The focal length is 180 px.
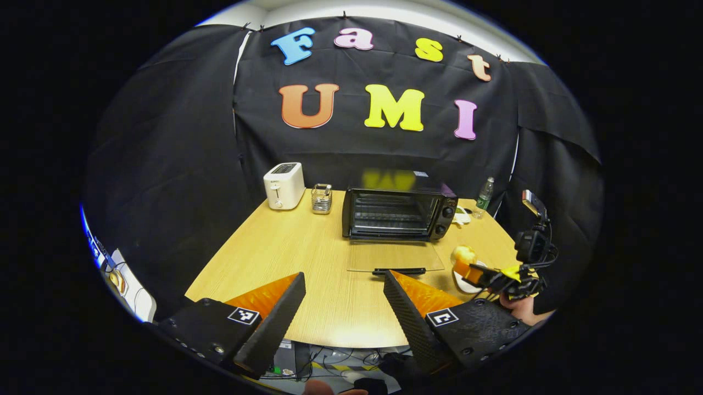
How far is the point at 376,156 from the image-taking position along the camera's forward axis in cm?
85.8

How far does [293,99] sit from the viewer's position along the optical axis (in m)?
0.70

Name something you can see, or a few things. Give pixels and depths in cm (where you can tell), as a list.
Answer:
- white toaster (284, 186): 59.5 cm
- wooden worktop (329, 308): 30.5 cm
- small wire holder (322, 198)
- electric oven (398, 214): 56.3 cm

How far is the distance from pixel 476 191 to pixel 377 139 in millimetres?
746

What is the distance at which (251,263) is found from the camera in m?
0.39

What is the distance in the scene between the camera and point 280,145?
0.80 metres

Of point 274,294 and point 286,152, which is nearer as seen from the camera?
point 274,294

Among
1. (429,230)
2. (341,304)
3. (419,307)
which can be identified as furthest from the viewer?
(429,230)

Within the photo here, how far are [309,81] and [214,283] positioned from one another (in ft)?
3.29

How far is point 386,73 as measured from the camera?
2.158 feet

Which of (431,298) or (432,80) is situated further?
(432,80)

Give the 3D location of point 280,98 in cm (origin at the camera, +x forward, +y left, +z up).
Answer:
(68.1, 34.9, 59.2)

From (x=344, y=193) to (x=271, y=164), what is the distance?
431 mm

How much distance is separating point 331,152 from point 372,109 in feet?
1.07

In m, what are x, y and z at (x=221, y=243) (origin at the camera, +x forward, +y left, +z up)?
(0.725, 0.687, -0.250)

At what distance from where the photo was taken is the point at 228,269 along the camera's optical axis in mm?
350

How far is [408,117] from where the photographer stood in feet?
2.54

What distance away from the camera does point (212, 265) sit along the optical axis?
0.34 m
